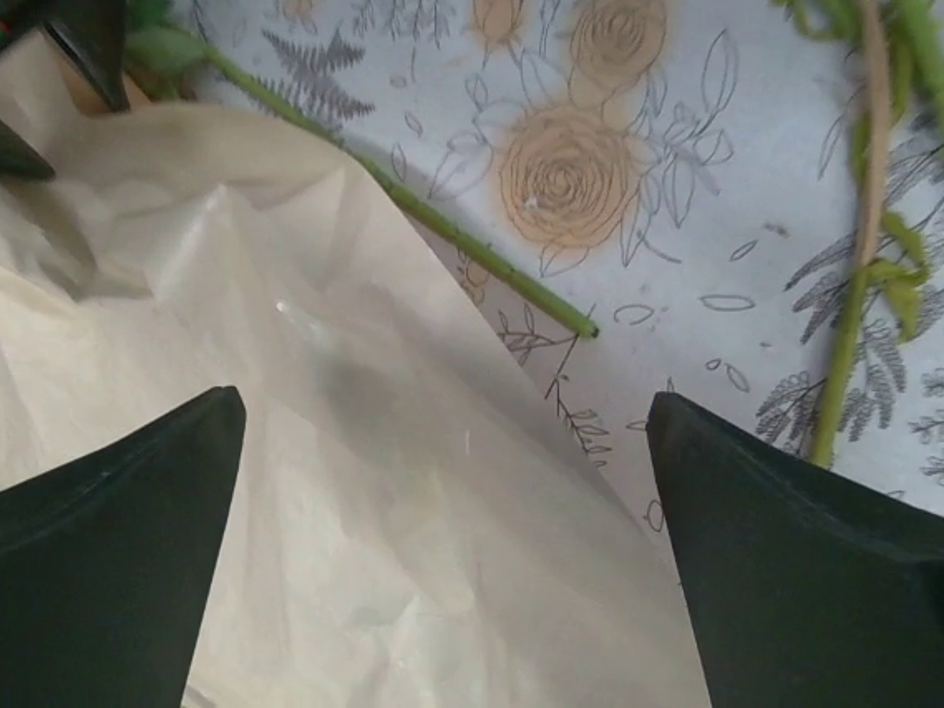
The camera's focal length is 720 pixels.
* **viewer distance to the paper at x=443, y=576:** 8.9 inches.
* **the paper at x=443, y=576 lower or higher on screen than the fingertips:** Lower.
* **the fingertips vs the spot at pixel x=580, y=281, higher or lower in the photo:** Lower.
